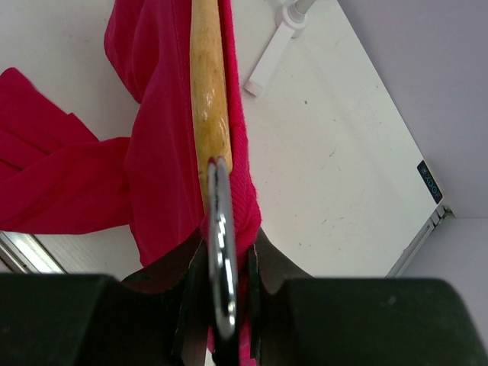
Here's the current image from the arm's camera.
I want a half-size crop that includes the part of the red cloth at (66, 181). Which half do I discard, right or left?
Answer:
right
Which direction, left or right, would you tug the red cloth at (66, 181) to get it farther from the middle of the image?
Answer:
left
